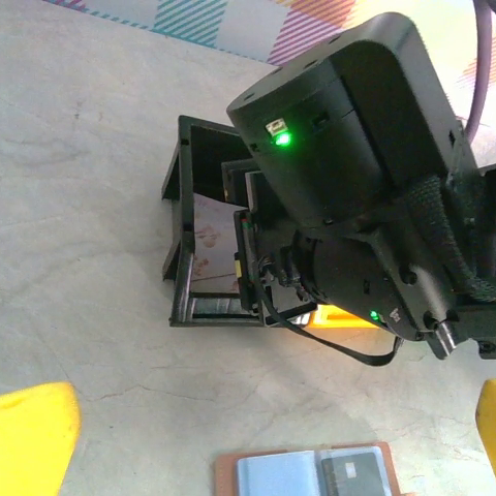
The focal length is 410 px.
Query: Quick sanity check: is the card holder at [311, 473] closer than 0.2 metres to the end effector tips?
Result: no
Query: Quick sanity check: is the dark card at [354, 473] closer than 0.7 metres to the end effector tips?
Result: yes
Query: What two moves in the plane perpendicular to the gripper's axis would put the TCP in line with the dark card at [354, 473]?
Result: 0.065 metres to the right and 0.234 metres down
